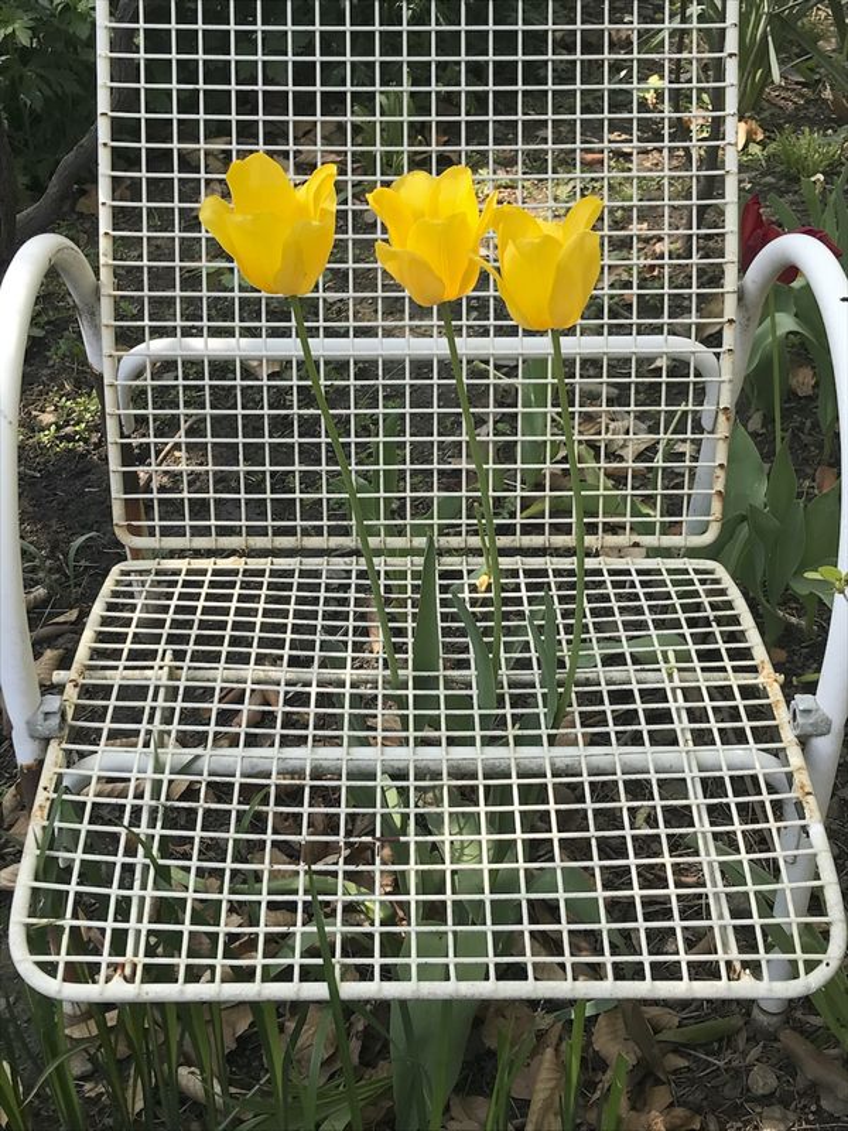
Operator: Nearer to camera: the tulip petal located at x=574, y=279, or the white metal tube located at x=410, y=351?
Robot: The tulip petal sits closer.
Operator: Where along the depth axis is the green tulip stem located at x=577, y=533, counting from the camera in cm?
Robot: 136 cm or so.
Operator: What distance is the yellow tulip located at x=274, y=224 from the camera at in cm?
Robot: About 125 cm.
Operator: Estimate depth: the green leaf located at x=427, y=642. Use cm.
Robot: Roughly 143 cm.
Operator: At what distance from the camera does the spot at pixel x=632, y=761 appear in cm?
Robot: Close to 136 cm.
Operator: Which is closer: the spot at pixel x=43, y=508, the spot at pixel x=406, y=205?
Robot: The spot at pixel x=406, y=205, by the look of it.
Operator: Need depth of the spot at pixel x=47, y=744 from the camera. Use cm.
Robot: It's roughly 135 cm from the lens.
